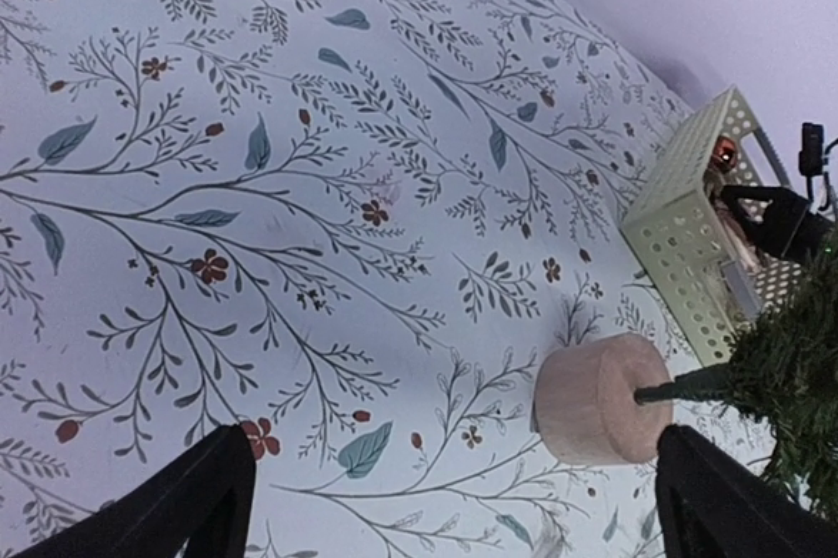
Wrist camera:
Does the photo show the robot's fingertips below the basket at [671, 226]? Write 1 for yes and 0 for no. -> 1.
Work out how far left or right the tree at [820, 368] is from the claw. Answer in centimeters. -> Should be 12.5 cm to the right.
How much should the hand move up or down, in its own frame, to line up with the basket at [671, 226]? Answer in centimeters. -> Go 7.1 cm down.
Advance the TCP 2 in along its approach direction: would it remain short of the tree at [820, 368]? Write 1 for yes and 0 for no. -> 0
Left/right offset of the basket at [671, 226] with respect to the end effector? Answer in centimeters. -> That's 16.6 cm to the right.
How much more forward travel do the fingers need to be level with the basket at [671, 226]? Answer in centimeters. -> That'd be 24.7 cm.
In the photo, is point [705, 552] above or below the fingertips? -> Point [705, 552] appears below the fingertips in the photo.
